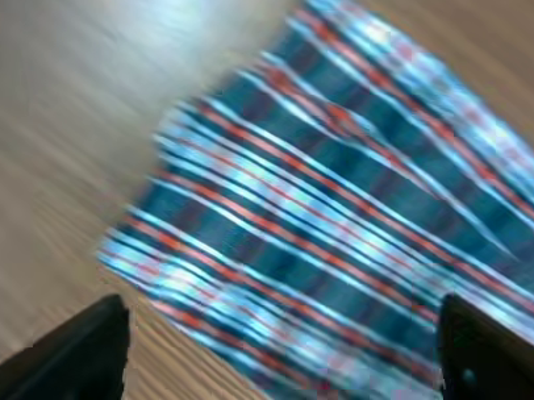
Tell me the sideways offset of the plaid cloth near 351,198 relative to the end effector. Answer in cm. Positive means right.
4.1

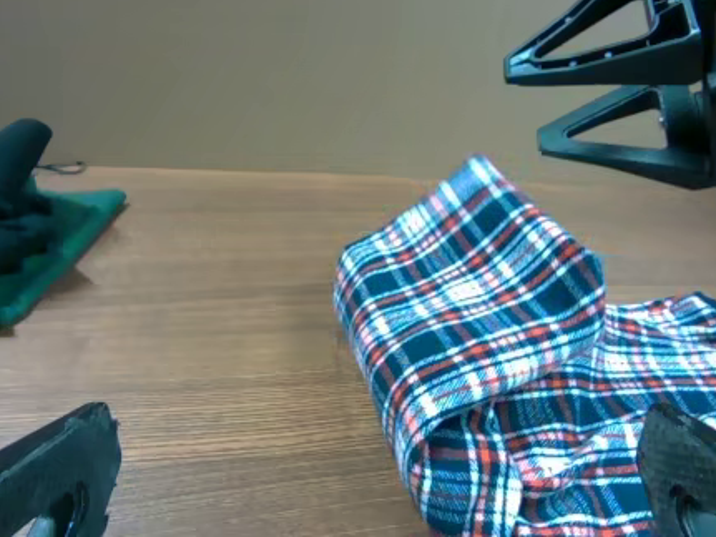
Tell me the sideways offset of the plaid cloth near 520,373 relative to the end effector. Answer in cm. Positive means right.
7.0

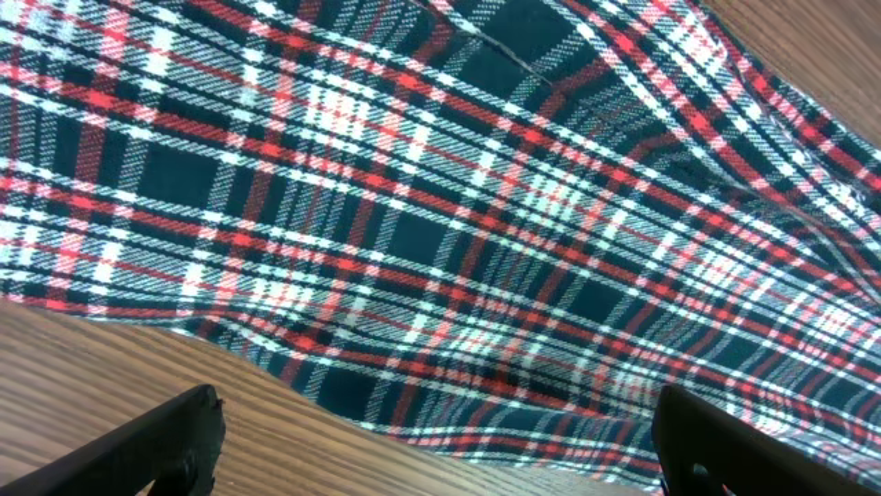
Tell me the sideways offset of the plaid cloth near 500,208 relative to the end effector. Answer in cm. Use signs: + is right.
2.6

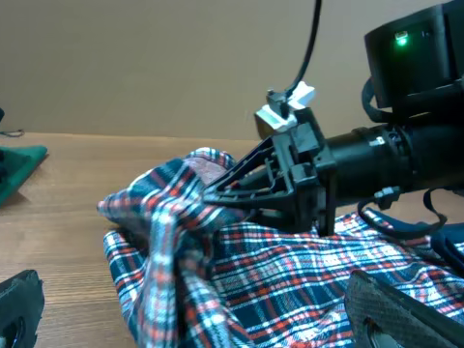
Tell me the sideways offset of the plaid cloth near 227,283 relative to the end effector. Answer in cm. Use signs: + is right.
3.0

